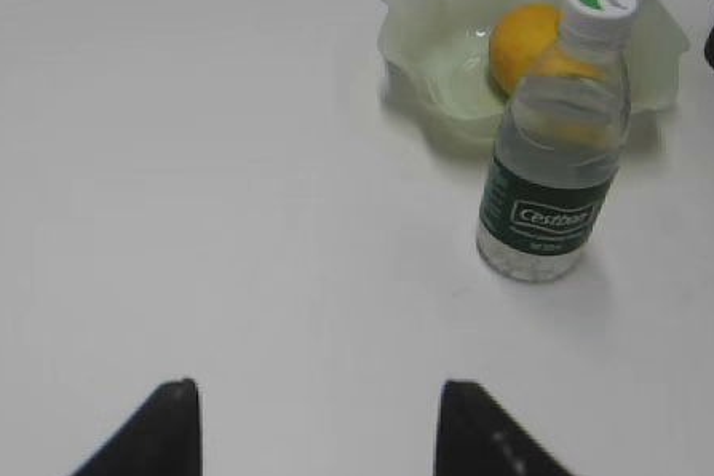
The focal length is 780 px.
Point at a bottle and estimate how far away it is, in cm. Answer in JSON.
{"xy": [559, 142], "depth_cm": 38.6}
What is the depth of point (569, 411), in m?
0.398
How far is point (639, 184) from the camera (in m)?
0.515
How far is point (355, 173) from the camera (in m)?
0.519
